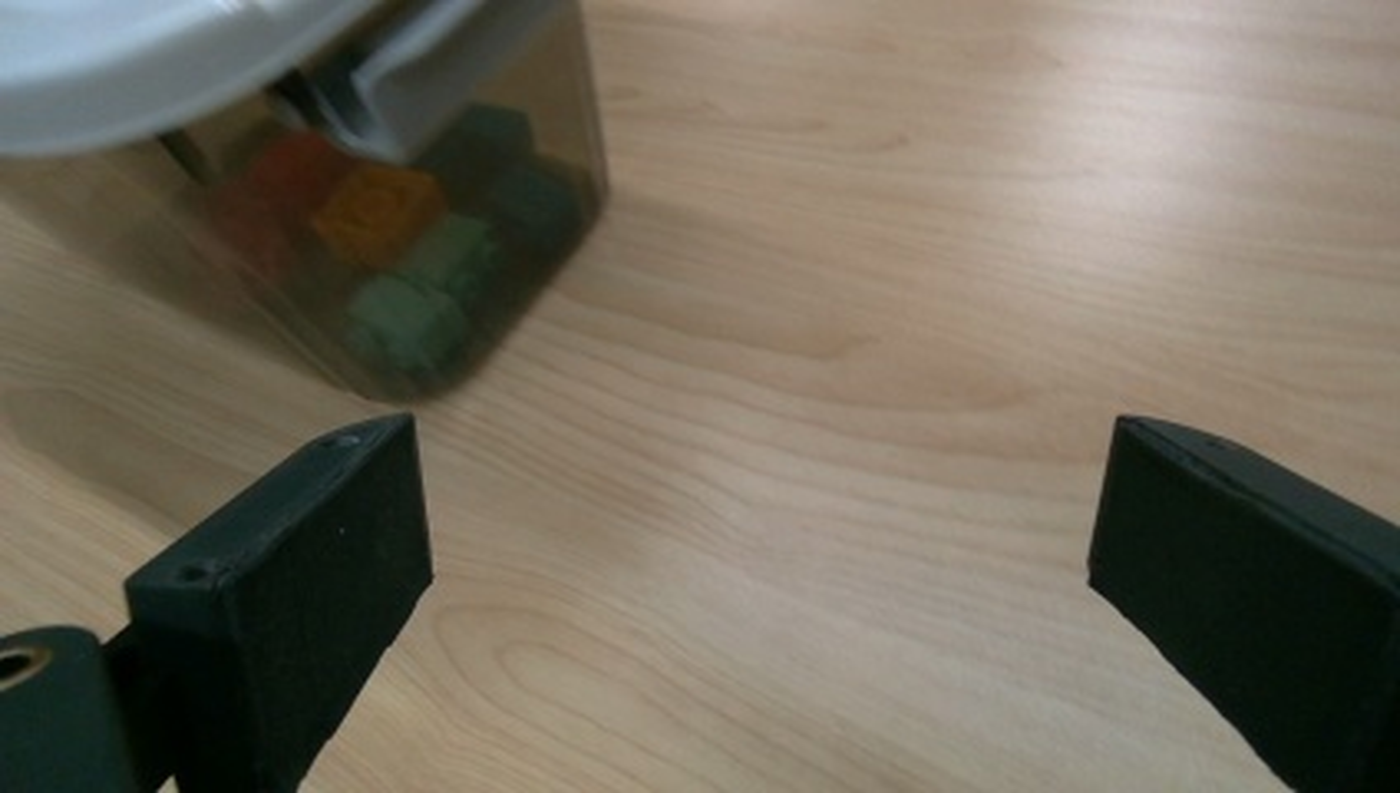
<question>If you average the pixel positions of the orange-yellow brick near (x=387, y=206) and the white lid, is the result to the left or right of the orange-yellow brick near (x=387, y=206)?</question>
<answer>left</answer>
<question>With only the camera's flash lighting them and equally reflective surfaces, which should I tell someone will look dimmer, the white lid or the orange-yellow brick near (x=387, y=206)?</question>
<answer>the orange-yellow brick</answer>
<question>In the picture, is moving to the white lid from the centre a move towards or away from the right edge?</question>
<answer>away from</answer>
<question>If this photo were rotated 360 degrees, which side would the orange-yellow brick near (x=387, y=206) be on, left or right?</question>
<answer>left</answer>
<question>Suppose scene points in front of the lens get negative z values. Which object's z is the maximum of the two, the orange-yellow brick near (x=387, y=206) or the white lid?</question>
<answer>the white lid</answer>
